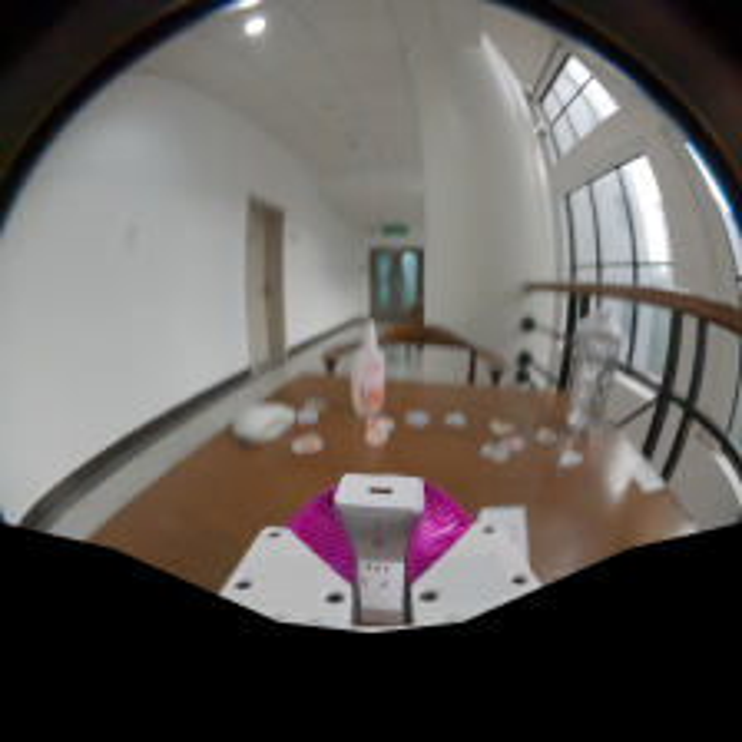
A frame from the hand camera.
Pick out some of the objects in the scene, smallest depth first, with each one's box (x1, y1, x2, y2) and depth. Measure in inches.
white card: [477, 507, 530, 563]; 7.8 in
clear plastic bottle: [566, 308, 623, 434]; 13.4 in
white computer mouse: [232, 401, 298, 444]; 15.4 in
white bottle: [351, 321, 384, 417]; 18.1 in
wooden chair: [321, 325, 504, 388]; 46.0 in

